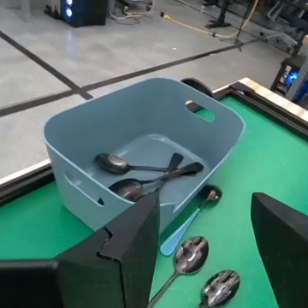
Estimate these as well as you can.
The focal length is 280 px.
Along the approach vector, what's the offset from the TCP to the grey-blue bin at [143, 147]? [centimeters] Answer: About 39 centimeters, forward only.
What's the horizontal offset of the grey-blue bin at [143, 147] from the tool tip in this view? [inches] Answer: Close to 3 inches to the left.
